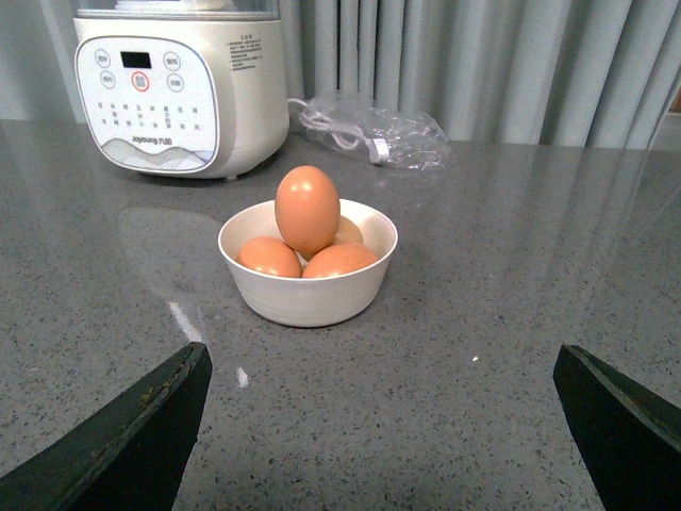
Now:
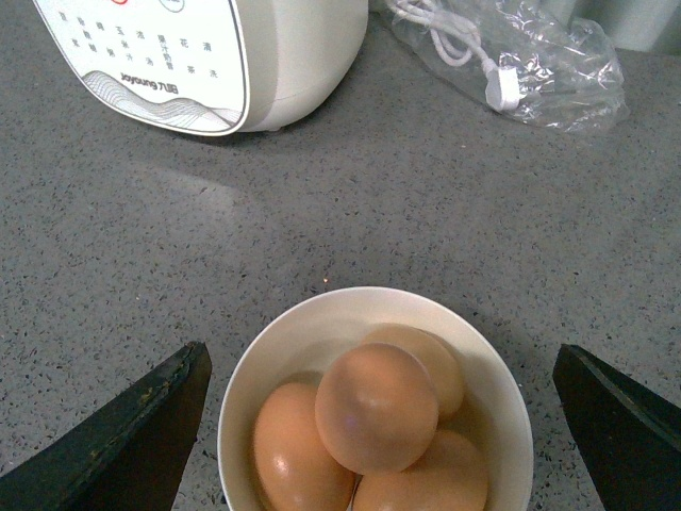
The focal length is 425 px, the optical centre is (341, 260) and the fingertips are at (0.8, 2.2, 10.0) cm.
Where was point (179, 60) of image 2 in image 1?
[175, 121]
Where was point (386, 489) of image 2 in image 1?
[318, 258]
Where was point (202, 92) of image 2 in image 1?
[188, 140]
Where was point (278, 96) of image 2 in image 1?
[236, 145]
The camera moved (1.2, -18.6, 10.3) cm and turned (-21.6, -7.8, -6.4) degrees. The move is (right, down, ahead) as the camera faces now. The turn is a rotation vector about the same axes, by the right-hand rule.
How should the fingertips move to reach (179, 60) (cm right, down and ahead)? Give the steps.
Match in image 1: (175, 121)
Lens distortion: small
With the camera's turn undone = (175, 121) rotated by (21.6, 7.8, 6.4) degrees = (238, -100)
Parallax in y = -100 - 60 = -160 px
Pixels from centre = -100 - 260 = -360 px
Depth = (focal length × move down - pixels from centre × move ahead) / parallax = (425 × (-18.6) - (-360) × 10.3) / (-160) = (-7905 - (-3708)) / (-160) = -4197 / (-160) = 26.2 cm
Right of the camera ≈ -10.1 cm
Down from the camera ≈ -12.5 cm
From the fingertips = (right, down, depth) - fingertips = (-10.1, -12.5, 26.2) - (0.8, 2.2, 10.0) = (-10.9, -14.7, 16.2) cm
Between the fingers? no
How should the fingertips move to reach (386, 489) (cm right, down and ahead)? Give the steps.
Match in image 1: (318, 258)
Lens distortion: small
With the camera's turn undone = (318, 258) rotated by (21.6, 7.8, 6.4) degrees = (387, 90)
Parallax in y = 90 - 489 = -399 px
Pixels from centre = 90 - 260 = -170 px
Depth = (focal length × move down - pixels from centre × move ahead) / parallax = (425 × (-18.6) - (-170) × 10.3) / (-399) = (-7905 - (-1751)) / (-399) = -6154 / (-399) = 15.4 cm
Right of the camera = (x - centre x) × depth / focal length = (386 - 341) × 15.4 / 425 = 1.6 cm
Down from the camera = (y - centre y) × depth / focal length = (489 - 260) × 15.4 / 425 = 8.3 cm
From the fingertips = (right, down, depth) - fingertips = (1.6, 8.3, 15.4) - (0.8, 2.2, 10.0) = (0.8, 6.1, 5.4) cm
Between the fingers? no
